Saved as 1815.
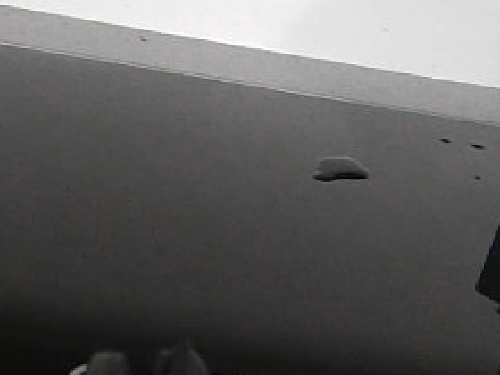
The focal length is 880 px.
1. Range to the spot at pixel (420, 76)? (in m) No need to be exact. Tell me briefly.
About 0.59m.
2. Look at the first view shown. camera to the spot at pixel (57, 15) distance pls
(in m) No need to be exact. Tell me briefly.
Roughly 0.54m.
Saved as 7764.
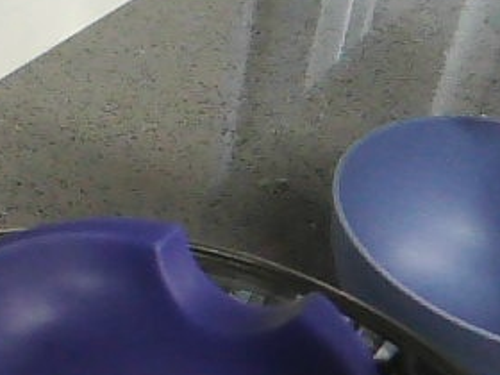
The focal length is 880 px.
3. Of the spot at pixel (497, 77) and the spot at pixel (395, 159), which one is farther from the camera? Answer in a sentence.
The spot at pixel (497, 77) is the farther one.
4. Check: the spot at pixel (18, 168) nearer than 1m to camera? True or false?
True
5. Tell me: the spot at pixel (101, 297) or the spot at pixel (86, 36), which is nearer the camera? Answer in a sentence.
The spot at pixel (101, 297) is nearer.
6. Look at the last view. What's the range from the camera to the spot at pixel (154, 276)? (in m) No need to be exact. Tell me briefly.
Around 0.12m.
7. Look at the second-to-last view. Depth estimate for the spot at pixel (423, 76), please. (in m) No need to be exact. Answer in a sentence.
Its depth is about 0.60m.
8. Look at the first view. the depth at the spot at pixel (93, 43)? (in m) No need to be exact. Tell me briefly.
Looks like 0.51m.
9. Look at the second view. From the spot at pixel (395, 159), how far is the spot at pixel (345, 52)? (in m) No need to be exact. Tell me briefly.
Just about 0.20m.
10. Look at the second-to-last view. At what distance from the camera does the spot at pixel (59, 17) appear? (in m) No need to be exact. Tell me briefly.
Looks like 0.54m.
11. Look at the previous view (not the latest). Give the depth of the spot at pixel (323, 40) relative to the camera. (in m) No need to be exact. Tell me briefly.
Maybe 0.58m.
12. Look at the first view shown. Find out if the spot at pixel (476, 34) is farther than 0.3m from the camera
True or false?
True
